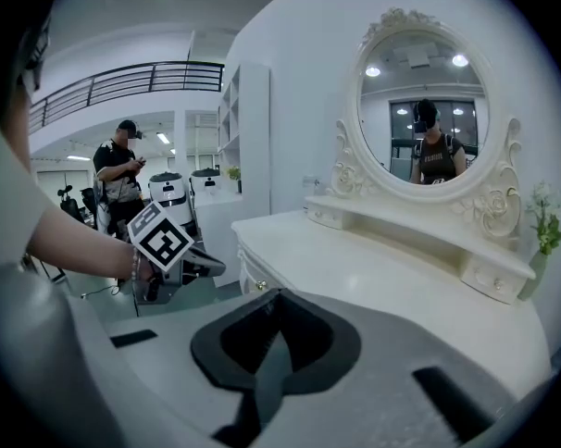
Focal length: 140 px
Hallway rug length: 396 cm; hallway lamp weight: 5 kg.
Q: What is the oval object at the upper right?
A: A mirror with an ornate white frame
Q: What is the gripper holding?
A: Nothing
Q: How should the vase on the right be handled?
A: Grip it gently around its body and keep it upright so it doesn't tip or crush the plant.
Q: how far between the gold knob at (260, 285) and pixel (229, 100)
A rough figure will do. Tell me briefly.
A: Just about 1808 millimeters.
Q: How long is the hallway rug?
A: The hallway rug is 396 cm long.
